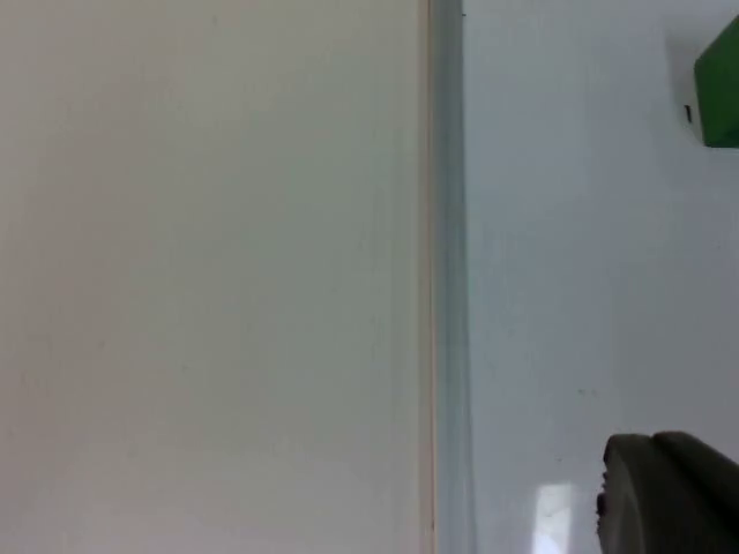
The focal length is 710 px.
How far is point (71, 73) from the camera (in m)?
0.350
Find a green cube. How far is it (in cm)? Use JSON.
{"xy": [717, 66], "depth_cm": 35.9}
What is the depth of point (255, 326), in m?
0.325
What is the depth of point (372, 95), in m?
0.364
